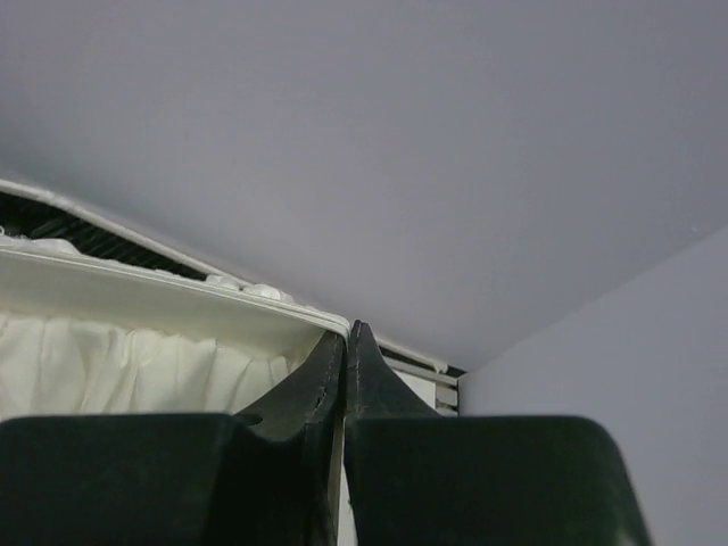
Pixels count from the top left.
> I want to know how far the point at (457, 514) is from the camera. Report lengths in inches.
1.2in
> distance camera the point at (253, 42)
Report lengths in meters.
0.310m
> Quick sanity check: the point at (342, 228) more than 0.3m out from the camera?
yes
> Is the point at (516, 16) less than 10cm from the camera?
no
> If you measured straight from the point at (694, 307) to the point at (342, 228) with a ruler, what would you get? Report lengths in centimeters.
31.8cm
